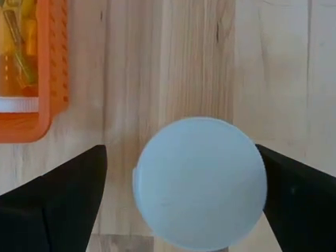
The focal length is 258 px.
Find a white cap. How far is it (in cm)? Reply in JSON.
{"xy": [201, 182], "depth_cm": 8.5}
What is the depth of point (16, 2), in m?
0.13
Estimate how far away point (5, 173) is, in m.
0.15
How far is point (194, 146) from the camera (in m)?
0.09
